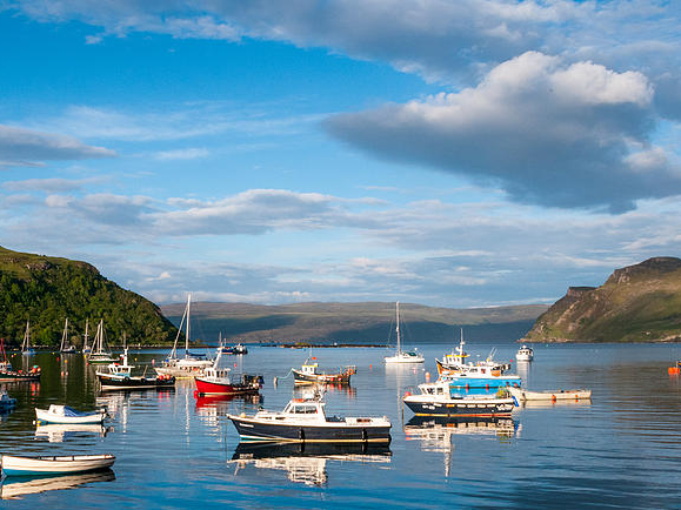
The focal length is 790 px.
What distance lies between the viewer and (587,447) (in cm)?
6682

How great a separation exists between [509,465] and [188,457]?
22.9m

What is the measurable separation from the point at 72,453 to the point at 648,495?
38.9 metres

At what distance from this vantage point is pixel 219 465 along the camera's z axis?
54.6 metres

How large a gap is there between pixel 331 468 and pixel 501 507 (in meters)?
15.0

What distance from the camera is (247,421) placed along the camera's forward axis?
6414 cm

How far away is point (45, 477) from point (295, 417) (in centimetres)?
2125

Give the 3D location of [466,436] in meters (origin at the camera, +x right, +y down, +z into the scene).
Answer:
(11.20, 16.39, 72.70)

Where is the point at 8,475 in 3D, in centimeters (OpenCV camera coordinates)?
(-2018, 1348, 4699)

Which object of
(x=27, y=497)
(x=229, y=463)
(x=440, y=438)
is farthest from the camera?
(x=440, y=438)

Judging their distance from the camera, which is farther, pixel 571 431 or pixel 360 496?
pixel 571 431

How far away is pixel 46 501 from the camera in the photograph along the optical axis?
42.1 metres

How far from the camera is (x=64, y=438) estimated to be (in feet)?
219

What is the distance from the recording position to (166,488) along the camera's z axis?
4611cm

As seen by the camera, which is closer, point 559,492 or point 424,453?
point 559,492

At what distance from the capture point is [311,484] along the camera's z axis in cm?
4815

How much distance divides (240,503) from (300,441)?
20347mm

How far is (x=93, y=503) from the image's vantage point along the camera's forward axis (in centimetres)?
4147

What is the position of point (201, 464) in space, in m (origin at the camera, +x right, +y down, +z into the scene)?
(-9.72, 14.71, 54.96)

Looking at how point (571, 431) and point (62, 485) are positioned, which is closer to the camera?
point (62, 485)

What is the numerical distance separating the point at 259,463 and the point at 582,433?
35071mm

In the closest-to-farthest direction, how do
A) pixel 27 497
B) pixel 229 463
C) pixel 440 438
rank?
pixel 27 497, pixel 229 463, pixel 440 438

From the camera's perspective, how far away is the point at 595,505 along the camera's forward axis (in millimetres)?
43107
